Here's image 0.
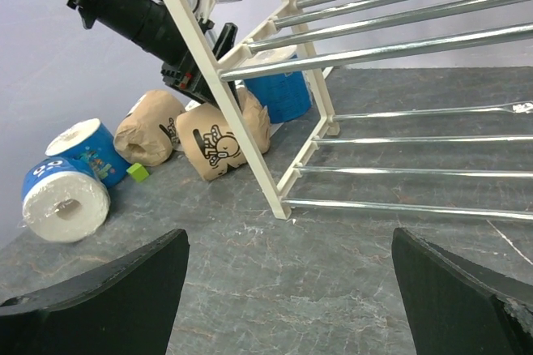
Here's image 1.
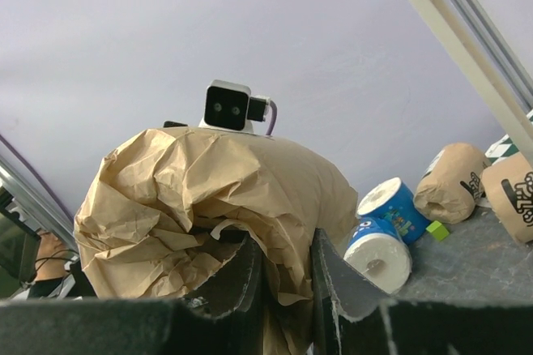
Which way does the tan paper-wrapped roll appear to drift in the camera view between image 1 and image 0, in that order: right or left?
left

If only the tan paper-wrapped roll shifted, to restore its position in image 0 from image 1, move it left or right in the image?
left

